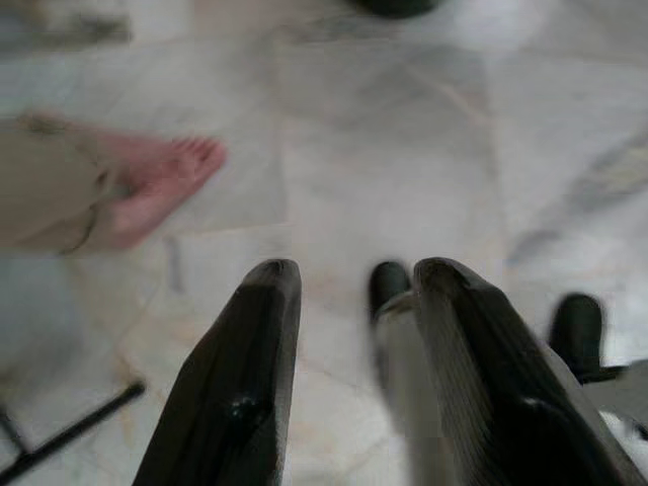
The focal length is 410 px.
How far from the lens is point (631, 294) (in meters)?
0.615

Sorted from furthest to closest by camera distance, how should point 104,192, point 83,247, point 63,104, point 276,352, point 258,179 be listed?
point 63,104 → point 258,179 → point 83,247 → point 104,192 → point 276,352

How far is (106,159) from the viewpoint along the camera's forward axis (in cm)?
47.5

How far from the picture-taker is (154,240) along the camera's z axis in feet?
2.320

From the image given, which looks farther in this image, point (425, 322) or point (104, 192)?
point (104, 192)

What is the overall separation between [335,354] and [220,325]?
1.985 ft

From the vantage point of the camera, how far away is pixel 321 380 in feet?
2.135

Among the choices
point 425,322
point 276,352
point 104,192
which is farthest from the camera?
point 104,192

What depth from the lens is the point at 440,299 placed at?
0.080 m

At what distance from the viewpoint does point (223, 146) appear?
2.269ft

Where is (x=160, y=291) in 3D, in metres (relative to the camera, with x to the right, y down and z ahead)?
(-0.292, 0.085, 0.709)

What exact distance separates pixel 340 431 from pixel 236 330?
646mm

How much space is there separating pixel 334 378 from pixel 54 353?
1.838ft

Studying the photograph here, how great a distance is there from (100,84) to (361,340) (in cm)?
69.9

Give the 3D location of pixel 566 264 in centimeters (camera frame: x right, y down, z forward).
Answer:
(36.0, 3.5, 62.3)

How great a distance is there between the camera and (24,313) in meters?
0.810

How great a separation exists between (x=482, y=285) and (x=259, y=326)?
4.2 centimetres

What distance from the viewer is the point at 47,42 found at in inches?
33.29

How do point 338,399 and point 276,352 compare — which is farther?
point 338,399

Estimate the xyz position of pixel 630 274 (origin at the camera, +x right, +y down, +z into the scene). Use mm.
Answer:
(451, 50, 615)

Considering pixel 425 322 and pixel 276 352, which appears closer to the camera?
pixel 276 352

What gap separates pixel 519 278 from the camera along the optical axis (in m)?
0.629

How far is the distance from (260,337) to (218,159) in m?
0.660
